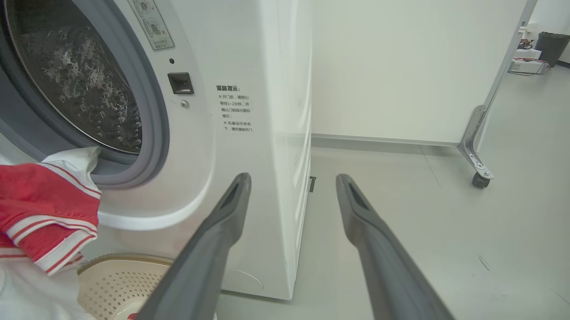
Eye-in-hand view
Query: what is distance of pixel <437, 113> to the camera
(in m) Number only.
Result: 0.730
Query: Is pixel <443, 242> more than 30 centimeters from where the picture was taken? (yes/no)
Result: yes
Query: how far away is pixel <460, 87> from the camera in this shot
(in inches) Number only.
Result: 26.4
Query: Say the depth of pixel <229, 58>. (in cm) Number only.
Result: 17.4
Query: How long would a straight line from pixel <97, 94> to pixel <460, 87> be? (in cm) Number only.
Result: 102.8
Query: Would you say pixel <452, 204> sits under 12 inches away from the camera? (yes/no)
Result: no
